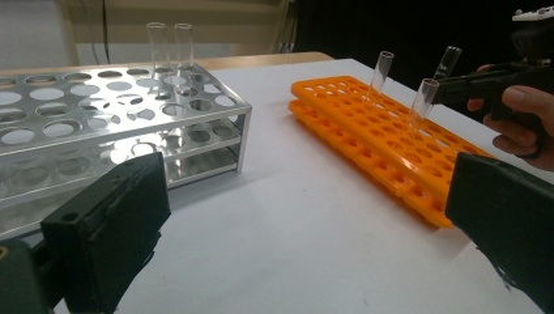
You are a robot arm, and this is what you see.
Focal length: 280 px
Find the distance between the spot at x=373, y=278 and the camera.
0.219 m
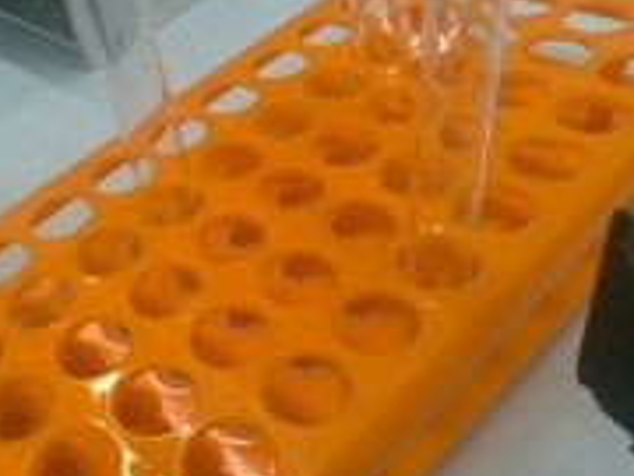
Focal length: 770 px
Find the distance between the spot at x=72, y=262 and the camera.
0.190 m
